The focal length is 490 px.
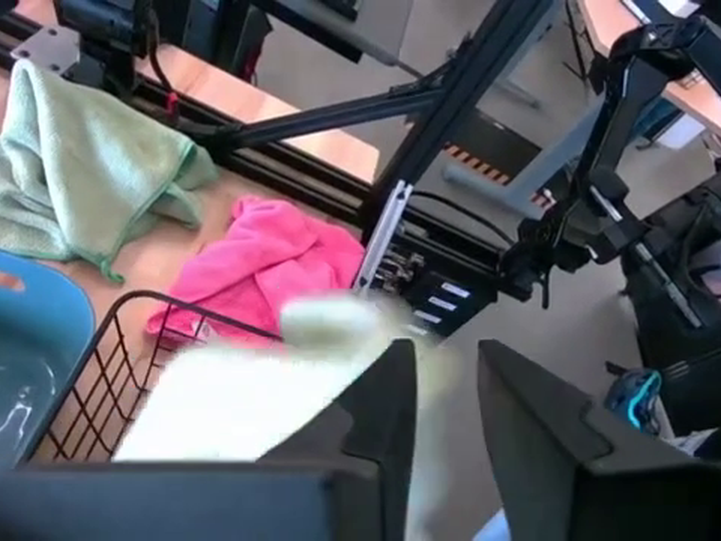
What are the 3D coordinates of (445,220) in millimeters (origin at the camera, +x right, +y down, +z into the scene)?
(130, -76, 735)

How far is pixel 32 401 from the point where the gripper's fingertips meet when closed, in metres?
0.420

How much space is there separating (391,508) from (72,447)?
42.8 cm

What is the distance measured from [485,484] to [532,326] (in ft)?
2.421

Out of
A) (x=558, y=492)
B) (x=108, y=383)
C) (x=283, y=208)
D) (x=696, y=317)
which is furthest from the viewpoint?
(x=283, y=208)

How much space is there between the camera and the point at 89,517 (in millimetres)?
38

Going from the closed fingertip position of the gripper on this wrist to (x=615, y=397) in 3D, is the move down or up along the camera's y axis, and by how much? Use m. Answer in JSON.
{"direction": "down", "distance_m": 0.489}

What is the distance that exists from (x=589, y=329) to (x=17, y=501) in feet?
7.643

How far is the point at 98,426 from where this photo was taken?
1.376ft

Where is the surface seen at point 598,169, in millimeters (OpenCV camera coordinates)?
(298, -127, 584)

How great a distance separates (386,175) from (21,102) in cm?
37.4

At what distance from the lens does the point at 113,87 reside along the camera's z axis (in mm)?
588

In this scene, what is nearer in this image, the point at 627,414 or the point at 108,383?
the point at 108,383

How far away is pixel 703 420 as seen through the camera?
175.8 centimetres

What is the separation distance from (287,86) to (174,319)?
1.797 metres

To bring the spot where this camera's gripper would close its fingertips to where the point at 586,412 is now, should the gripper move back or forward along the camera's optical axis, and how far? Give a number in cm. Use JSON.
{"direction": "back", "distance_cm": 4.0}

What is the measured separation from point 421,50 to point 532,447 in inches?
110.83

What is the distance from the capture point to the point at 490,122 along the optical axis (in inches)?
90.35

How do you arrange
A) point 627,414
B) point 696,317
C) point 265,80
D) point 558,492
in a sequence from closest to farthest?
point 558,492 < point 696,317 < point 627,414 < point 265,80

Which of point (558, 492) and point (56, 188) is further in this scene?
point (56, 188)

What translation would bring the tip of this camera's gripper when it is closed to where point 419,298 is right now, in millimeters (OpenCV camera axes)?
(74, 23, 650)

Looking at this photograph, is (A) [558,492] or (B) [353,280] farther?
(B) [353,280]

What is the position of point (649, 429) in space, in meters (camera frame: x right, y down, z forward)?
(1.107, 0.608, 1.756)

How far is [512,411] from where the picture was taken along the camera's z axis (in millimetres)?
77

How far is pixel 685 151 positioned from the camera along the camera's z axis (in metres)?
3.582

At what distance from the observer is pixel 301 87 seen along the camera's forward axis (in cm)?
210.4

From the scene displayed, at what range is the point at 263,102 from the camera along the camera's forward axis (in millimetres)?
729
